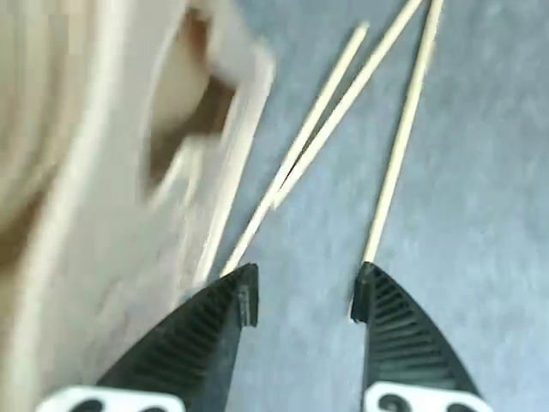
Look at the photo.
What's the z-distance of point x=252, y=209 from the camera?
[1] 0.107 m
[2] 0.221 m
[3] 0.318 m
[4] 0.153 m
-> 2
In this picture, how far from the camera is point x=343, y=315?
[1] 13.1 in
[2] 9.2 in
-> 2
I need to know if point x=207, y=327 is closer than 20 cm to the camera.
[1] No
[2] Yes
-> 2
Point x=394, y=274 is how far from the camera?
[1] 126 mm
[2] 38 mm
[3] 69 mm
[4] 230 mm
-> 4
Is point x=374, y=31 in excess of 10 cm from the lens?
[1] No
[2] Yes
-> 2
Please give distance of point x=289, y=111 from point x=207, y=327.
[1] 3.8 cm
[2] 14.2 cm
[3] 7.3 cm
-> 2
